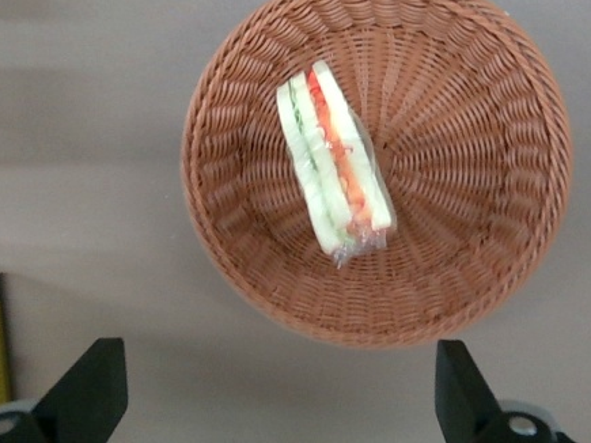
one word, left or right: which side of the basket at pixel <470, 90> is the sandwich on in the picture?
Left
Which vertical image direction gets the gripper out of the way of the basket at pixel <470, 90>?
Down
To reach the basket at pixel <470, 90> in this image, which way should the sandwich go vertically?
Up
